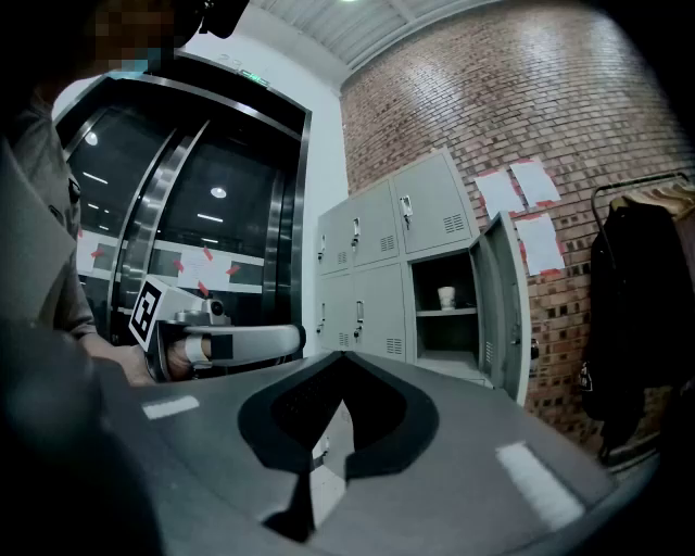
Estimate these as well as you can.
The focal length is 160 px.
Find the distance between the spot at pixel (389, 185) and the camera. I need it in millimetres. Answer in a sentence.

In camera coordinates, the spot at pixel (389, 185) has a depth of 768 mm.

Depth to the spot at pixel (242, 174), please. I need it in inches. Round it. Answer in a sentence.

The estimated depth of the spot at pixel (242, 174) from the camera is 41 in.

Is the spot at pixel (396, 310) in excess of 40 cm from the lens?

yes

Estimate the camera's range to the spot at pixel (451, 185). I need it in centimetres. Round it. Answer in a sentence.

Looking through the camera, the spot at pixel (451, 185) is about 56 cm away.

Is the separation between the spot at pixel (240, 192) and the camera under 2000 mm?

yes

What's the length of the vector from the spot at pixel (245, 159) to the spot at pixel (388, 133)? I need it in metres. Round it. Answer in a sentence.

The distance separating the spot at pixel (245, 159) and the spot at pixel (388, 133) is roughly 1.35 m.

